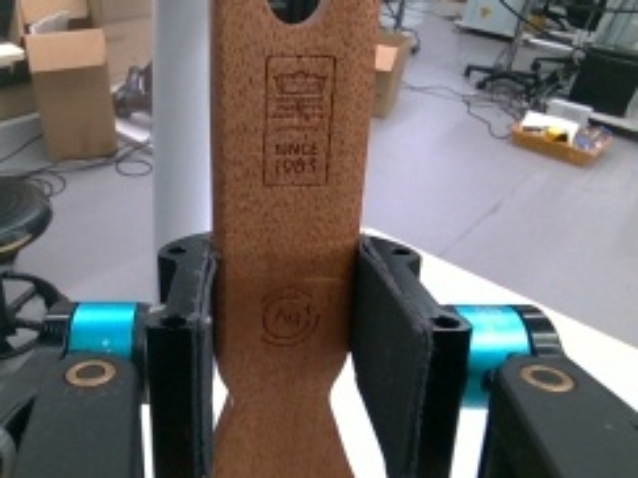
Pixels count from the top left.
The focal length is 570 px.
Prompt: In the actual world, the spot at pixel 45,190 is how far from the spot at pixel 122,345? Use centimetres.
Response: 215.8 cm

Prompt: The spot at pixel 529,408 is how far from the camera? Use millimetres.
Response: 67 mm

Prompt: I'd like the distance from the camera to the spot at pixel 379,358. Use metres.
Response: 0.089 m

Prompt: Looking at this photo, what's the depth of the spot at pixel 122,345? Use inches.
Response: 3.1 in

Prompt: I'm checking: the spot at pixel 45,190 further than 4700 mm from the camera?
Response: no

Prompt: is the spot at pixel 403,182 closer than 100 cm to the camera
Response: no

